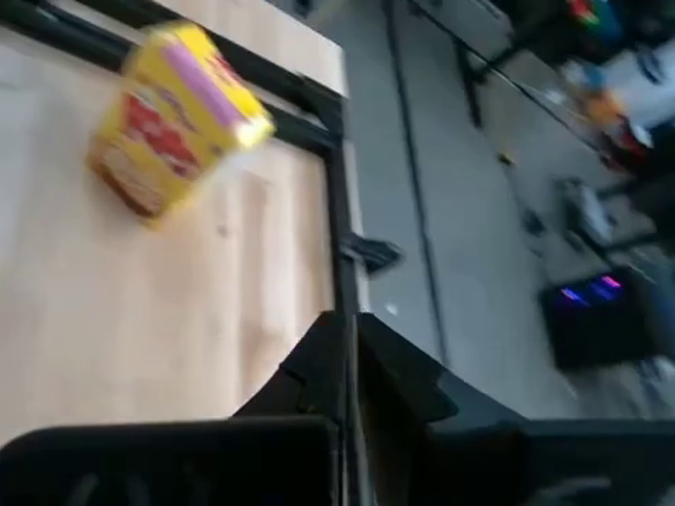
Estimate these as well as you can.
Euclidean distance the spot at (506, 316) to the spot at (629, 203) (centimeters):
193.7
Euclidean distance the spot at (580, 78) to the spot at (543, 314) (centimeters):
286.6
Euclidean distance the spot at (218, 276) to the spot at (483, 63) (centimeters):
321.2
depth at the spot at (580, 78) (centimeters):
433.7
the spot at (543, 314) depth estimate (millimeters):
2593
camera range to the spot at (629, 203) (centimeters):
352.0
